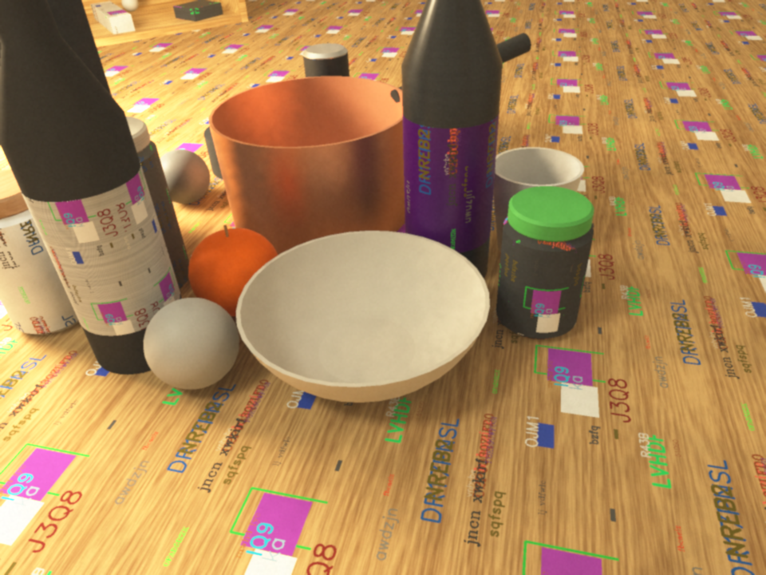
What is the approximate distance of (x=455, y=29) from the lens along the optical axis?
0.410 m

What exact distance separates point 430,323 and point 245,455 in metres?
0.176

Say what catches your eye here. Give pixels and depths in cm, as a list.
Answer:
- ball (185, 176): 64.5 cm
- pot (321, 175): 52.8 cm

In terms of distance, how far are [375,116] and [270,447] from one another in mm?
412

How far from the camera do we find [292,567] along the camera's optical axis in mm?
330

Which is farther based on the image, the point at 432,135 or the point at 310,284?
the point at 310,284

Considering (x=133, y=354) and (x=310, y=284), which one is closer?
(x=133, y=354)

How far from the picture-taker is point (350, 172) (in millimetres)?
534

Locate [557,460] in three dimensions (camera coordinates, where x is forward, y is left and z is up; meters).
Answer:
(0.379, -0.111, -0.110)

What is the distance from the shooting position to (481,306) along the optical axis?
0.429 metres

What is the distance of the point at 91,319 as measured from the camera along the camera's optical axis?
42.9cm

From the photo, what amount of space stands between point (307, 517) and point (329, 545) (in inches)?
0.93

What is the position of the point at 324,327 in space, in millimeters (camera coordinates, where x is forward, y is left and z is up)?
(487, 48, -33)

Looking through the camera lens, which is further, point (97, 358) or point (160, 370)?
point (97, 358)

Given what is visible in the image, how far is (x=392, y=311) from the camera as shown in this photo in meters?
0.499

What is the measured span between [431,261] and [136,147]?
0.250 meters

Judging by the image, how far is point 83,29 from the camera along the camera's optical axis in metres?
0.484

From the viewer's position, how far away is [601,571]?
0.320m
